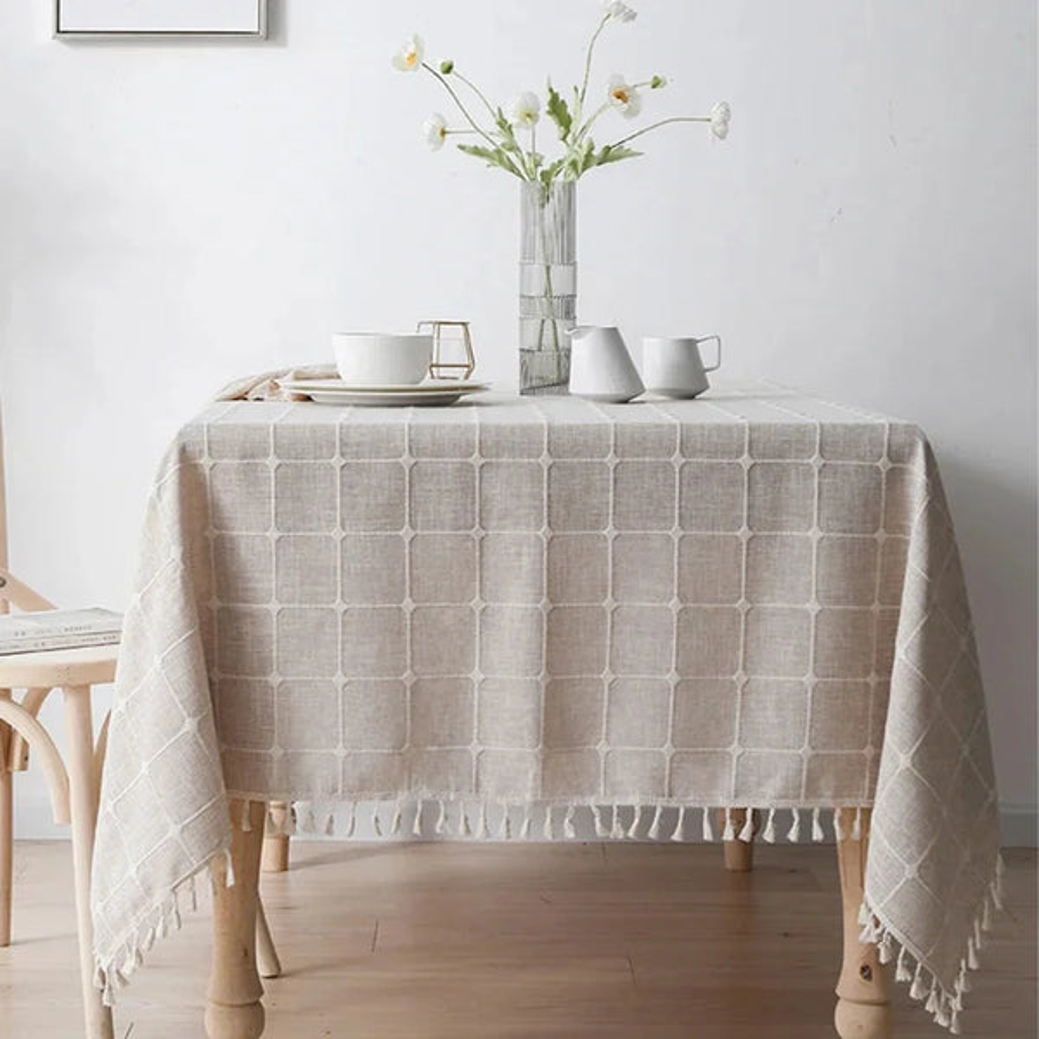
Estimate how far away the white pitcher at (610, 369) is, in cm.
186.4
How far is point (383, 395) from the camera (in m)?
1.78
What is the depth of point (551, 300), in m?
2.05
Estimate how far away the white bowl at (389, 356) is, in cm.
183.7
